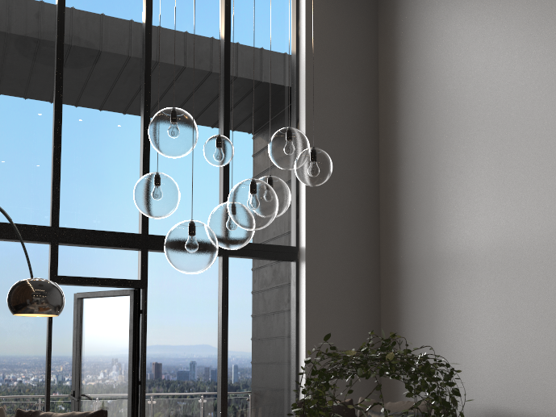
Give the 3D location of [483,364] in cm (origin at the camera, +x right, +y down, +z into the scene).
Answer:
(188, 141, 625)

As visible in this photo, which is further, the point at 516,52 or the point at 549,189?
the point at 516,52

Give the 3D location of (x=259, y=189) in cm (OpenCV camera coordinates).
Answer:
(-8, -8, 323)

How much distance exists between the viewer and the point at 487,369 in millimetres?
6200

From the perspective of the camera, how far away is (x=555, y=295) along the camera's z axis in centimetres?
558

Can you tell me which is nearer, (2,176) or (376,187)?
(2,176)

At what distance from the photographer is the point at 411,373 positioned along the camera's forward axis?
1.31 metres

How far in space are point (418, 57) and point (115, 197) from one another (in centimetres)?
352

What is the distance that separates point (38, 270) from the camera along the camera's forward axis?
679cm

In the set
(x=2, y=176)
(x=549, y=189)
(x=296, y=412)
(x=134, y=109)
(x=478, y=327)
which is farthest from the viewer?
(x=134, y=109)

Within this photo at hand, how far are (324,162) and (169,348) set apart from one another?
14.0 ft

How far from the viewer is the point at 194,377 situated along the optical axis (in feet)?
23.5

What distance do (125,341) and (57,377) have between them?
17033 mm

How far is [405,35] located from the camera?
8103 mm

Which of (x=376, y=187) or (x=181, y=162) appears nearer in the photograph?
(x=181, y=162)

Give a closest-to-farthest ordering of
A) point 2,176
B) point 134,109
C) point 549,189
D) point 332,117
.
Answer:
1. point 549,189
2. point 2,176
3. point 134,109
4. point 332,117

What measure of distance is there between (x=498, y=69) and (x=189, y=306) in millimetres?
3768

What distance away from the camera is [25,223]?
683 cm

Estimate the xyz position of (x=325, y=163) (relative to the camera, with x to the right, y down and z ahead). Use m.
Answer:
(0.23, -0.21, 3.42)

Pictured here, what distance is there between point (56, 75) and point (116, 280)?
2.05 metres

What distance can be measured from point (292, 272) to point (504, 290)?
2524 mm

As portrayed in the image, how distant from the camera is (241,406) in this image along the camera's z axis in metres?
7.31

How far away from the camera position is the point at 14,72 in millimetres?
7101
